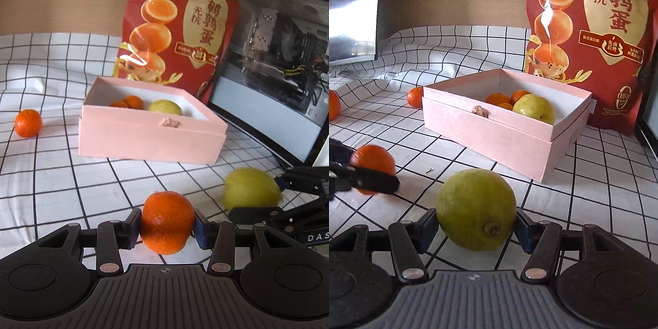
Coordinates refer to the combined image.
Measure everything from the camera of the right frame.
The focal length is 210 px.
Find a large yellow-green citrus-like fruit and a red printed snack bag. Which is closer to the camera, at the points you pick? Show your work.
Large yellow-green citrus-like fruit: pixel (475, 210), depth ~ 11.3 cm
Red printed snack bag: pixel (597, 45), depth ~ 26.4 cm
Comparison: 11.3 < 26.4
Answer: large yellow-green citrus-like fruit
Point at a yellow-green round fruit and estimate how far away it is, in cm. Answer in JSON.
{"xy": [533, 109], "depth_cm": 26.7}
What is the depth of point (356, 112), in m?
0.398
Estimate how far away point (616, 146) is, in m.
0.291
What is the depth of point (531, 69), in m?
0.393
